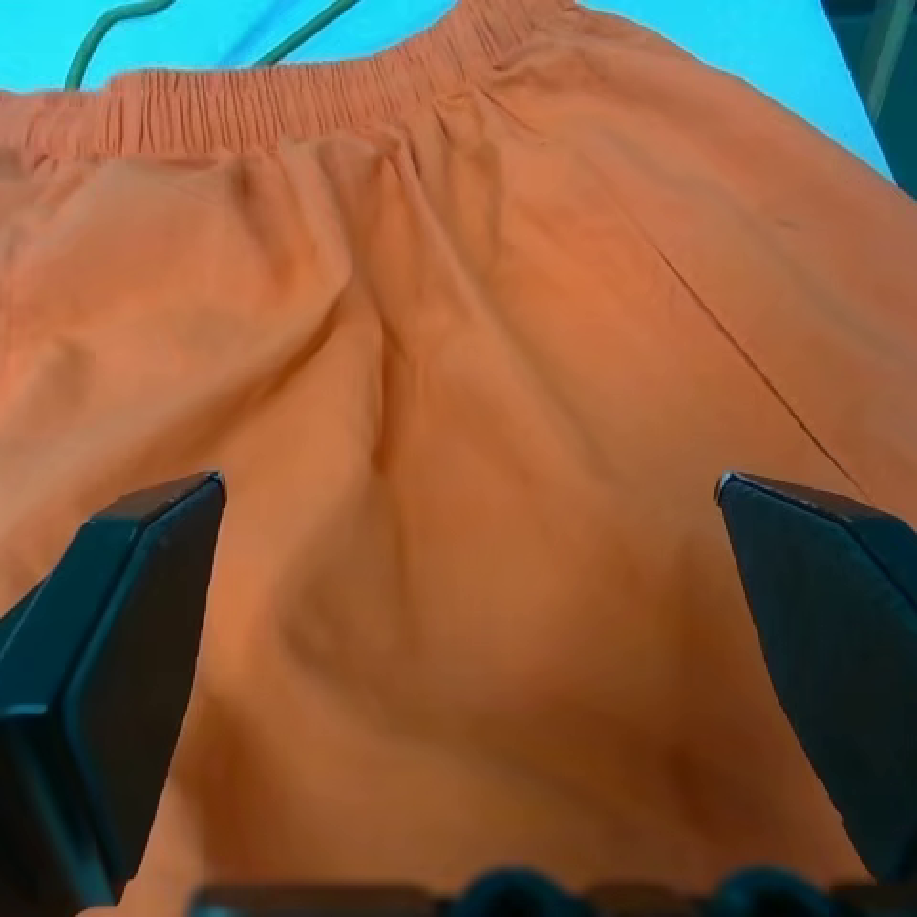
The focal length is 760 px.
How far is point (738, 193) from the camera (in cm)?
17.4
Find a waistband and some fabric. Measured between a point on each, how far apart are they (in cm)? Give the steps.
Waistband: at (153, 113), depth: about 21.0 cm
Fabric: at (474, 287), depth: about 16.6 cm
Gap in the image plane: about 10.4 cm
Depth gap = 21.0 - 16.6 = 4.4 cm
Distance = sqrt(gap in the image plane^2 + depth gap^2) = sqrt(10.4^2 + 4.4^2) = 11.3 cm
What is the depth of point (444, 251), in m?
0.17
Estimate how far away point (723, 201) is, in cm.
17.2
